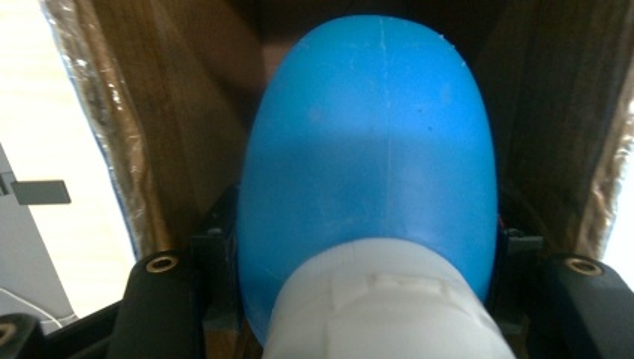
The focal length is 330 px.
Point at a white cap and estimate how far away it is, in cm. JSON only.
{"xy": [377, 301], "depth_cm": 5.1}
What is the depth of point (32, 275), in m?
0.301
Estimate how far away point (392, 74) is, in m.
0.064
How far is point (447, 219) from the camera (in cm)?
6.5
